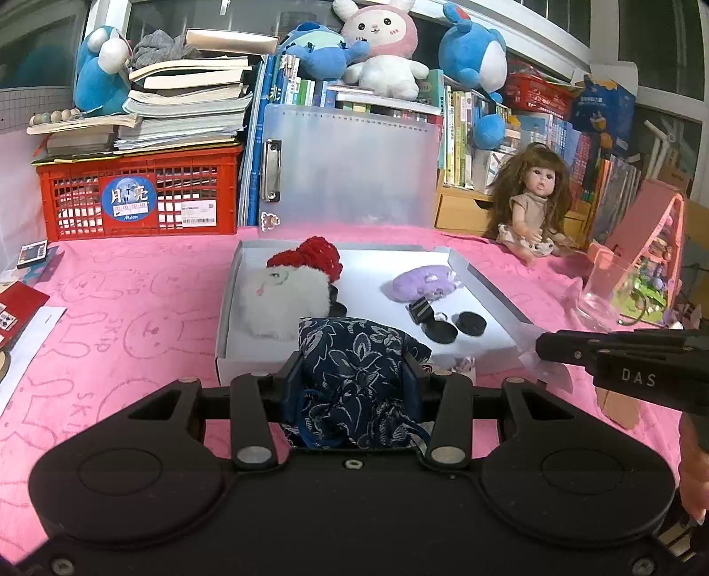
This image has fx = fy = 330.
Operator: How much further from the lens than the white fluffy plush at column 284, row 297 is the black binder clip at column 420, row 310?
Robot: ~5.4 cm
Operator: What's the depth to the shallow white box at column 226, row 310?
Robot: ~28.1 cm
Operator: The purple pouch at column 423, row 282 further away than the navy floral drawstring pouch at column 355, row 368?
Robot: yes
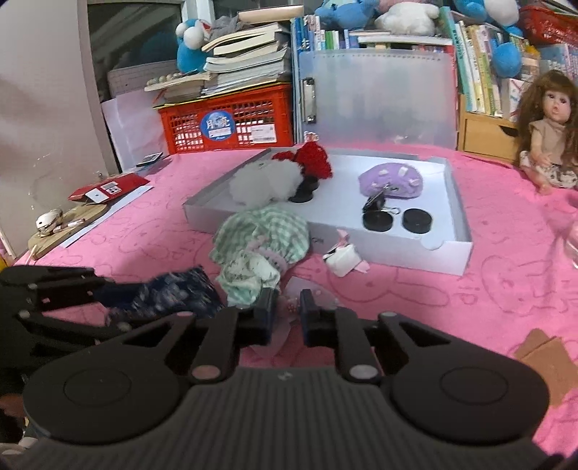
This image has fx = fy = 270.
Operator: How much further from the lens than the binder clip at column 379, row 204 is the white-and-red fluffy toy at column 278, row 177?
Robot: ~4.6 cm
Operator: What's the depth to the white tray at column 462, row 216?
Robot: ~22.2 cm
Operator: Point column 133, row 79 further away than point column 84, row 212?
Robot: yes
